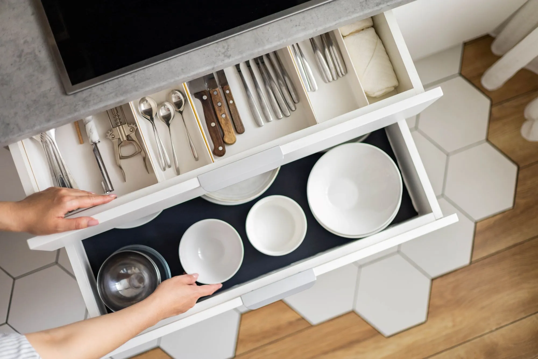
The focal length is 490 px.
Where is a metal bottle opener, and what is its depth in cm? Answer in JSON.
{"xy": [123, 137], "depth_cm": 90.6}
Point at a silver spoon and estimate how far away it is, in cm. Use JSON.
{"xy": [150, 116], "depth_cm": 90.8}
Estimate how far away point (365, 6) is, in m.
0.78
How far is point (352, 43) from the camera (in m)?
0.91
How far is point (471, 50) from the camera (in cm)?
134.2
